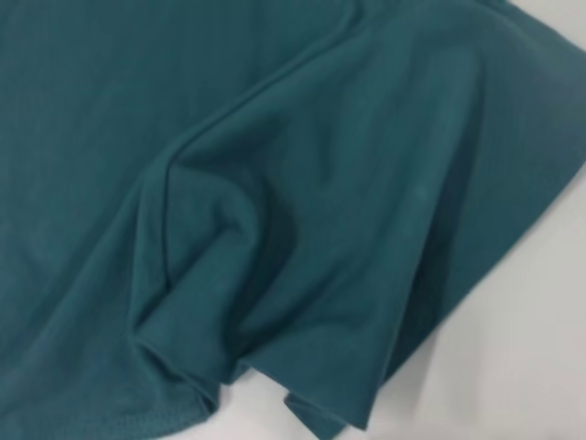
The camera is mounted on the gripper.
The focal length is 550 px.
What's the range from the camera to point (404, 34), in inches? 9.0 in
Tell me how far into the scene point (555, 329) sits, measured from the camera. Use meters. 0.215 m
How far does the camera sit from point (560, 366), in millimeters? 212 mm
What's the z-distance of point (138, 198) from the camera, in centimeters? 20.4 cm
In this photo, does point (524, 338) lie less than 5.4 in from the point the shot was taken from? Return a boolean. false
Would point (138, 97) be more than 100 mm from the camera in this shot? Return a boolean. true
